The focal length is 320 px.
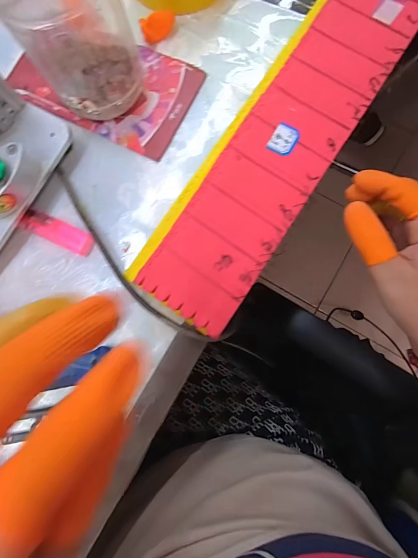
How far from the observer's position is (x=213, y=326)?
0.751ft

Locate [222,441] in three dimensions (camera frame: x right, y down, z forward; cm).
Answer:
(1.3, 16.5, 33.8)

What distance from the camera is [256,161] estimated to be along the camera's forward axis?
0.769 feet

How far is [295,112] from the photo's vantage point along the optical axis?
0.778 ft

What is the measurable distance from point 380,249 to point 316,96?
0.13 m

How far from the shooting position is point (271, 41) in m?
0.27

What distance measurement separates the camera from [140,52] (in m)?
0.27

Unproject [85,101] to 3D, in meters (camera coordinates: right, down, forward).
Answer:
(-0.096, -0.138, 0.233)

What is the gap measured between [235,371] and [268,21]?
14.75 inches

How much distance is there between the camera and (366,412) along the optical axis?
0.39 m

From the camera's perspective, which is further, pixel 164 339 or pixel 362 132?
pixel 362 132

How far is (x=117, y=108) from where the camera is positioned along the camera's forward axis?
254mm

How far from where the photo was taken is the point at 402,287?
213 mm

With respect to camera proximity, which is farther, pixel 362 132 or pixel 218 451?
pixel 362 132

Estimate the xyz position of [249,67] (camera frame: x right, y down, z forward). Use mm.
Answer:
(36, -187, 267)

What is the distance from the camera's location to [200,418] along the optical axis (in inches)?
14.46

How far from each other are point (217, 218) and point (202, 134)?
0.09 meters

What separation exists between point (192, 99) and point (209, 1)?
0.321ft

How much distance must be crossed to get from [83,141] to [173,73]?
101mm

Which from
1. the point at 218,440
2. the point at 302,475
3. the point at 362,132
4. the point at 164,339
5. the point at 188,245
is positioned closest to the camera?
the point at 188,245

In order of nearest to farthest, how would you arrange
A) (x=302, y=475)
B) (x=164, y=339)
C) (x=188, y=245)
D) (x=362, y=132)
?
(x=188, y=245) → (x=164, y=339) → (x=302, y=475) → (x=362, y=132)

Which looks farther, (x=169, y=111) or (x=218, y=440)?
(x=218, y=440)

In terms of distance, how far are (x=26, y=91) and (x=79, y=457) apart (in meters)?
0.32
